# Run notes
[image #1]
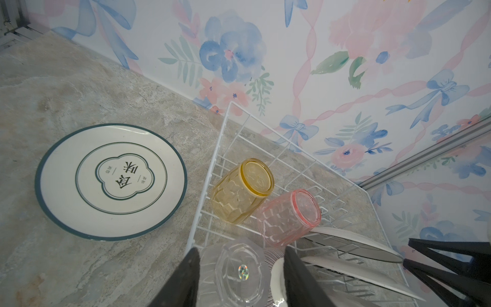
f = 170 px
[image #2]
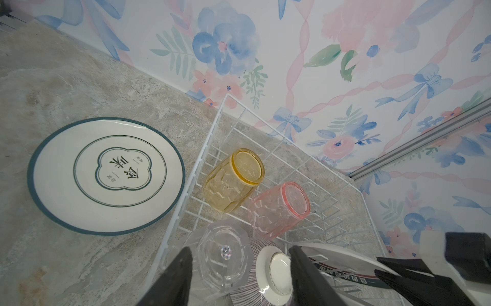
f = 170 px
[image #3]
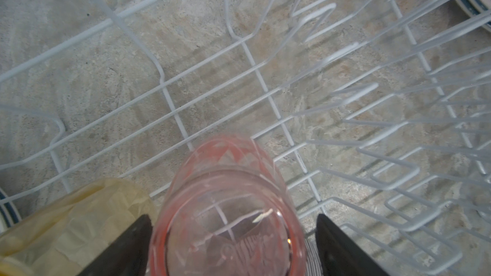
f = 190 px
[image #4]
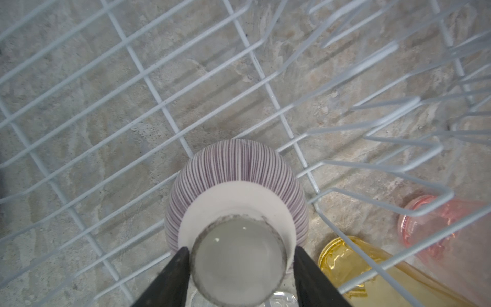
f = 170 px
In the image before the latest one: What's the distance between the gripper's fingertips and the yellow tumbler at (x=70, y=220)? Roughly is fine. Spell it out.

four inches

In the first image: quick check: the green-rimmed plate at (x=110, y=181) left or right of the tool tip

left

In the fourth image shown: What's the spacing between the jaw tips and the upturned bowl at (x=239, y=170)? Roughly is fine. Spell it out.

two inches

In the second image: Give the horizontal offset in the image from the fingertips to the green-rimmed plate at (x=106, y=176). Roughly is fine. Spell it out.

left: eight inches

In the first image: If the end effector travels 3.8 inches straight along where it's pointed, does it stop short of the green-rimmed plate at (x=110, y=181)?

yes

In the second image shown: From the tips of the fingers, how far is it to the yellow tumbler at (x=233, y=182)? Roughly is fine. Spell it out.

seven inches

